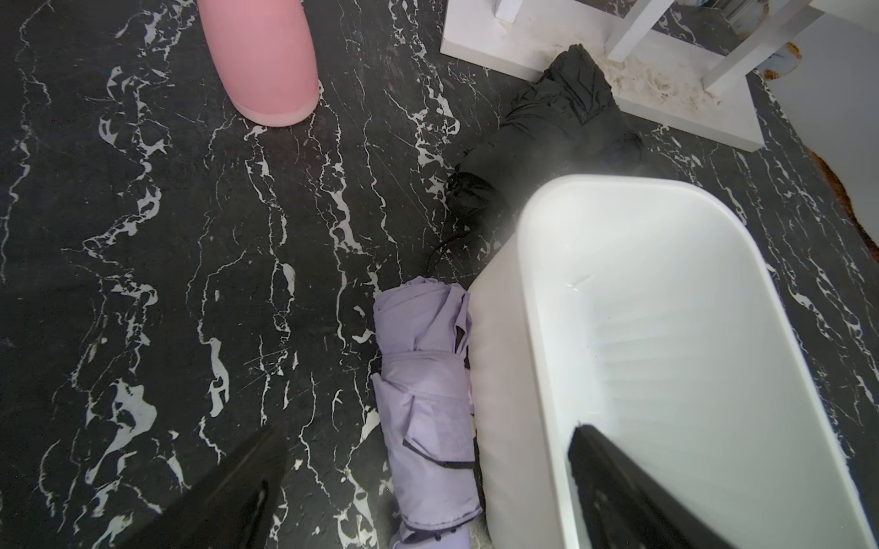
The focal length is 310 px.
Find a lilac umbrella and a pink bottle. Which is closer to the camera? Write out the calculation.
Lilac umbrella: pixel (422, 384), depth: about 19.9 cm
Pink bottle: pixel (257, 35), depth: about 22.0 cm
Depths: 19.9 < 22.0
Answer: lilac umbrella
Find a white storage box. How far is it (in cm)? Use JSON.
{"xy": [633, 334], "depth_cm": 25.7}
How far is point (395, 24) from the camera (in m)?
0.36
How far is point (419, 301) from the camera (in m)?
0.21
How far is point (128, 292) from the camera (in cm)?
22.6
